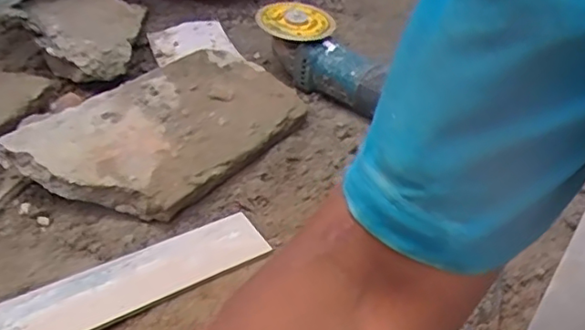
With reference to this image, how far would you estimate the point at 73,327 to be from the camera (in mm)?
457

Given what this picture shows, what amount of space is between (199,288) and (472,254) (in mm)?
326

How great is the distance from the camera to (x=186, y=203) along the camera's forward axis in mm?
556

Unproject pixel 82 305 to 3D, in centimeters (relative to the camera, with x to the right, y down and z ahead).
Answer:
(-16.0, 10.9, 47.1)

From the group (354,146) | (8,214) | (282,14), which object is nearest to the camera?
(8,214)

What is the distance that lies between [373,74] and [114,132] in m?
0.306

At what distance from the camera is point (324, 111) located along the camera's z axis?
74.9 cm

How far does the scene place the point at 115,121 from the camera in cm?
59.2

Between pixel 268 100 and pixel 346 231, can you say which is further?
pixel 268 100

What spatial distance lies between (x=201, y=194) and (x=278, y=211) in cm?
7.7

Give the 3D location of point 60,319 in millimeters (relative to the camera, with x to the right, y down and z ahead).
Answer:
(-173, 116, 460)

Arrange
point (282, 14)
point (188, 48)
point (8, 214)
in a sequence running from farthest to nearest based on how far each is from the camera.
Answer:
point (188, 48) > point (282, 14) > point (8, 214)

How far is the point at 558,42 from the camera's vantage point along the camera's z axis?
7.02 inches

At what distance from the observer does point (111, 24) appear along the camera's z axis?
2.655 ft

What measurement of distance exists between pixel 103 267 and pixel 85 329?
0.056 metres

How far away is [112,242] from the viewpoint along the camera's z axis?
535 mm

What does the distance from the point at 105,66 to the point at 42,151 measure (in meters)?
0.222

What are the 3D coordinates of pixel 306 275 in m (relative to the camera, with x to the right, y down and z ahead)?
(0.006, 0.045, 0.240)

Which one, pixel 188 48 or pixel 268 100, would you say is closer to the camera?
pixel 268 100

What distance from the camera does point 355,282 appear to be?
236 millimetres

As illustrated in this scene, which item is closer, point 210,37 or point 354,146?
point 354,146

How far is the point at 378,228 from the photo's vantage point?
8.96 inches

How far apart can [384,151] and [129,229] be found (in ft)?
1.215
